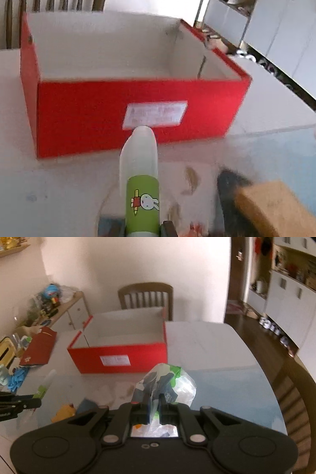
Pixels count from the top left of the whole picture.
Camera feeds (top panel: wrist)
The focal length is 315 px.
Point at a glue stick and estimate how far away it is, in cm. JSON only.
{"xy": [141, 194], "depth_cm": 15.3}
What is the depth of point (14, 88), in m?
0.450
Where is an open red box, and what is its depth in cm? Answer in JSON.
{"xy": [128, 110], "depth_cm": 35.1}
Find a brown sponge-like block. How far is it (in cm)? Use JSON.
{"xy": [279, 215], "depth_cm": 32.1}
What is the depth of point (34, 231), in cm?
28.8
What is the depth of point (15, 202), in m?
0.307
